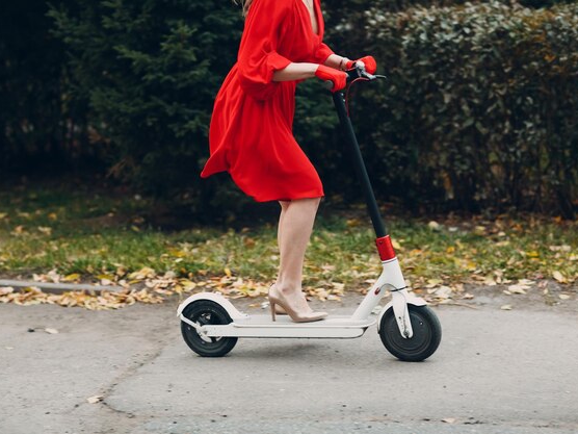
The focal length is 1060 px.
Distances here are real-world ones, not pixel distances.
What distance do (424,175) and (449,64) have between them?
110 centimetres

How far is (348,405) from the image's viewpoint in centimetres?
438

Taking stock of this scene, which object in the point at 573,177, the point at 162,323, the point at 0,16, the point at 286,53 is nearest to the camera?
the point at 286,53

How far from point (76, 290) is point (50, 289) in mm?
194

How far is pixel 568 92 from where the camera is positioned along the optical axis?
825 centimetres

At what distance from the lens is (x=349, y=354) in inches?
203

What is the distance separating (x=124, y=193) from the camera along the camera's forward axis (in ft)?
37.7

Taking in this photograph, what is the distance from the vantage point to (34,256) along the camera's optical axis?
7.81 metres

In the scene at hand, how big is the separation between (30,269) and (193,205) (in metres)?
2.14

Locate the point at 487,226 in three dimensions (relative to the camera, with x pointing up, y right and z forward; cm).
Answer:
(-8, 162, 868)

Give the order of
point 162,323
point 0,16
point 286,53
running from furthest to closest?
point 0,16, point 162,323, point 286,53

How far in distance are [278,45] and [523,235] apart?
149 inches

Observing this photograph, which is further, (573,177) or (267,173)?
(573,177)

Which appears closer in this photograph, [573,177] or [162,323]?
[162,323]

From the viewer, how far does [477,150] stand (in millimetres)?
8817

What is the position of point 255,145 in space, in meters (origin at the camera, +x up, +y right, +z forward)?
(0.34, -0.16, 5.02)

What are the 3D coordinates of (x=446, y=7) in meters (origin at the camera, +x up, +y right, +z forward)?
(1.80, 1.36, 9.12)

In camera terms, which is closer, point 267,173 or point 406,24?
point 267,173

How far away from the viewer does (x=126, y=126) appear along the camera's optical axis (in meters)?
8.68

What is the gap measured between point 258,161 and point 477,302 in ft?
6.27

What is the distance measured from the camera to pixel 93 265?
7.29 meters

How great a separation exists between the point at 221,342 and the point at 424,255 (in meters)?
2.67

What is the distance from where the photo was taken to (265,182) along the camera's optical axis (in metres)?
5.06
